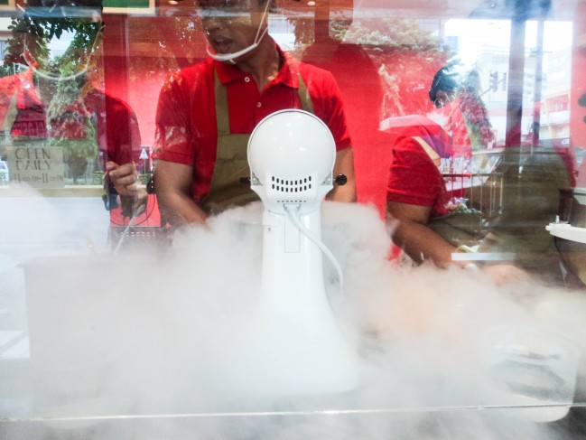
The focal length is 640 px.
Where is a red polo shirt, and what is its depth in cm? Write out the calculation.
Location: (243, 109)
Edge pixels: (156, 129), (337, 86)
Apparent size = sqrt((337 - 156)^2 + (129 - 86)^2) = 186 px
Actual size: about 46.5 cm
Depth = focal length * actual size / apparent size = 640 * 46.5 / 186 = 160.0 cm
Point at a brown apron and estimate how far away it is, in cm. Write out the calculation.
Location: (234, 156)
Edge pixels: (214, 212), (299, 75)
Apparent size = sqrt((299 - 214)^2 + (212 - 75)^2) = 161 px
Actual size: about 39.6 cm
Depth = focal length * actual size / apparent size = 640 * 39.6 / 161 = 157.4 cm
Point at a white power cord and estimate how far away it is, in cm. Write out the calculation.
Location: (314, 239)
Edge pixels: (285, 204), (343, 286)
Apparent size = sqrt((343 - 285)^2 + (286 - 204)^2) = 100 px
Actual size: about 18.0 cm
Depth = focal length * actual size / apparent size = 640 * 18.0 / 100 = 115.2 cm
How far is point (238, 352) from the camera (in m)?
1.19
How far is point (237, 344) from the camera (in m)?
1.20
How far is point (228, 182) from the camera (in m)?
1.58
